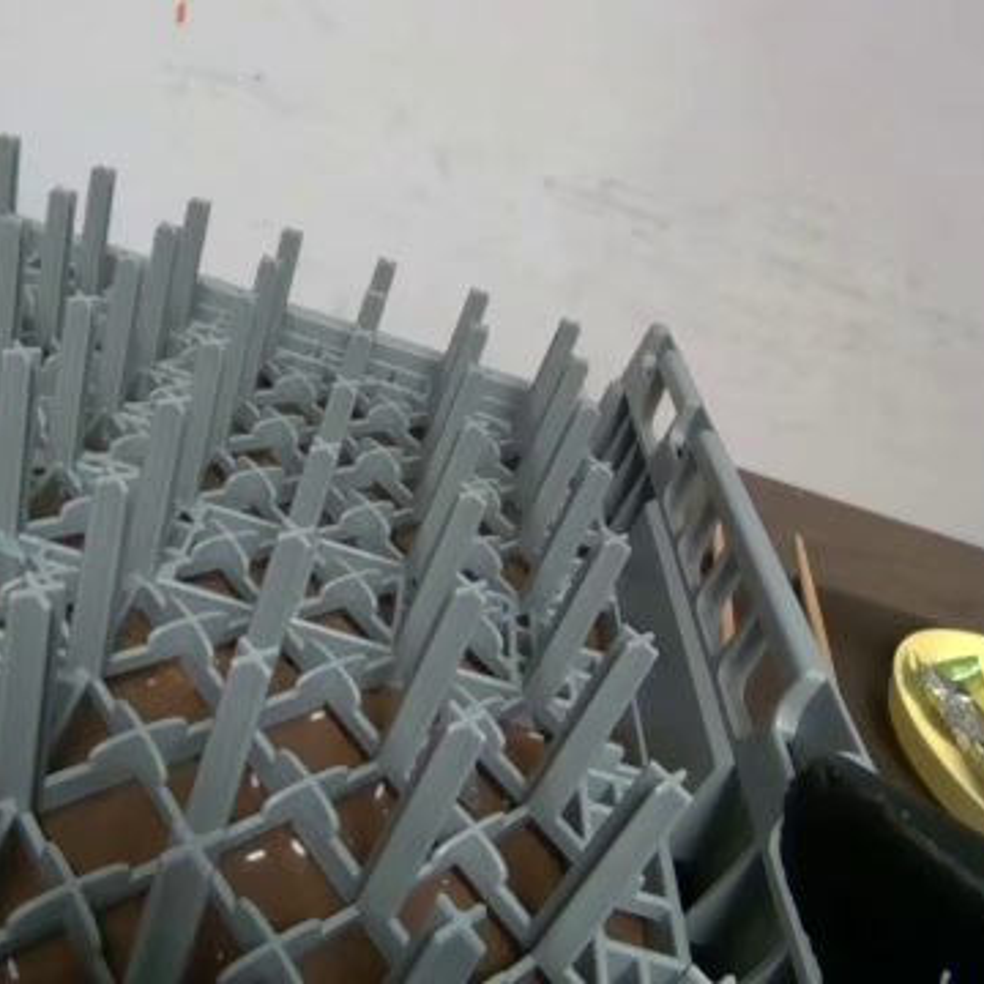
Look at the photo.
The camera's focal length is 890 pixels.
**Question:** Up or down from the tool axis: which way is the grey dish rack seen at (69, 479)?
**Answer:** down

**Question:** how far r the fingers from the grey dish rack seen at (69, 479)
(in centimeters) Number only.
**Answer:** 31.0

